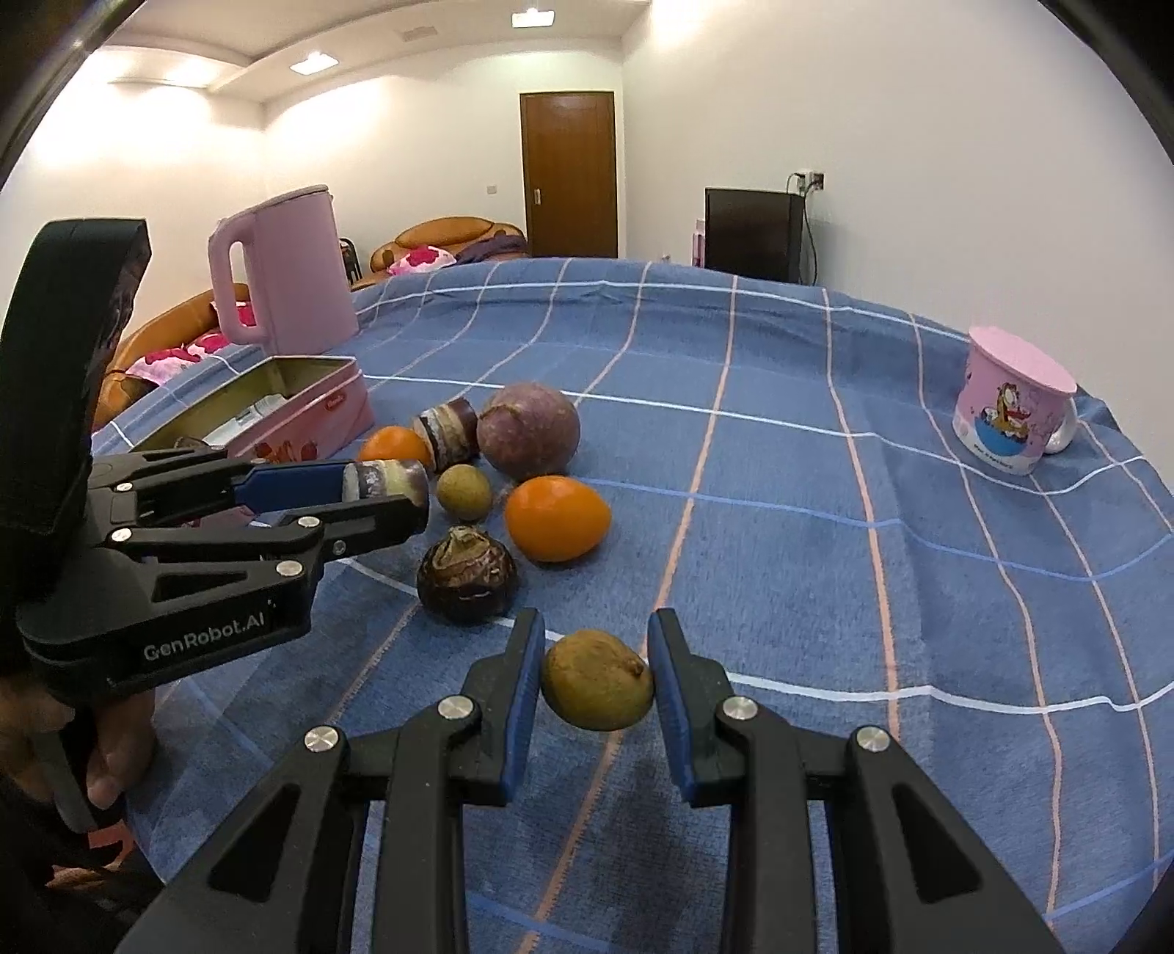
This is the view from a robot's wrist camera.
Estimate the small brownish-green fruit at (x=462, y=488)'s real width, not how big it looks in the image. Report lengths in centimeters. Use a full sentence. The estimated width of the small brownish-green fruit at (x=462, y=488) is 2.8 cm.
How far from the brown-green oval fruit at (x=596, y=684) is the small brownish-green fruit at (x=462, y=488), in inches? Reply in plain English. Straight-line distance, the small brownish-green fruit at (x=462, y=488) to the brown-green oval fruit at (x=596, y=684): 4.9 in.
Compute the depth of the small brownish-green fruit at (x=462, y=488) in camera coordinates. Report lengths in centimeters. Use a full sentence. The small brownish-green fruit at (x=462, y=488) has a depth from the camera of 19.6 cm.
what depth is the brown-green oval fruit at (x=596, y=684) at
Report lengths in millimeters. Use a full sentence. The brown-green oval fruit at (x=596, y=684) appears at a camera distance of 99 mm.
